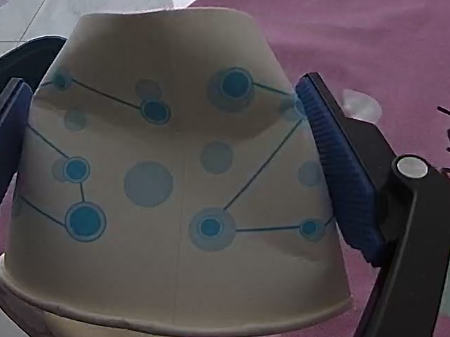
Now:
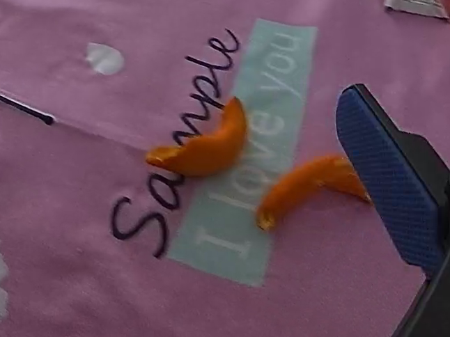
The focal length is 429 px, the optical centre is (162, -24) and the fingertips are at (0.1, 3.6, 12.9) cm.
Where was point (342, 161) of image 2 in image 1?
out of view
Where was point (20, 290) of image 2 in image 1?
out of view
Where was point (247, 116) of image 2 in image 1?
out of view
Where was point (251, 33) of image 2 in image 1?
out of view
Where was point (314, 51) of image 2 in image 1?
out of view
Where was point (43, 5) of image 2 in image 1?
[288, 42]
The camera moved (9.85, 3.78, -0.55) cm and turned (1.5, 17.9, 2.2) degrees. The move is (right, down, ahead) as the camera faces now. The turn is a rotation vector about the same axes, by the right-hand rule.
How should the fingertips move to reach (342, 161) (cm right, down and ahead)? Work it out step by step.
Same point in image 1: out of view, so can't triangulate
Estimated depth ≈ 20.4 cm
Right of the camera ≈ 9.9 cm
Down from the camera ≈ 10.1 cm
From the fingertips = (right, down, depth) − fingertips = (9.9, 10.1, 20.4) − (0.1, 3.6, 12.9) = (9.8, 6.5, 7.5) cm
Between the fingers? no
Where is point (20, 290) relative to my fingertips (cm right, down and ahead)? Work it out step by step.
Same point in image 1: out of view, so can't triangulate
Estimated depth ≈ 16.4 cm
Right of the camera ≈ -7.1 cm
Down from the camera ≈ 15.8 cm
From the fingertips = (right, down, depth) − fingertips = (-7.1, 15.8, 16.4) − (0.1, 3.6, 12.9) = (-7.2, 12.2, 3.5) cm
Between the fingers? no
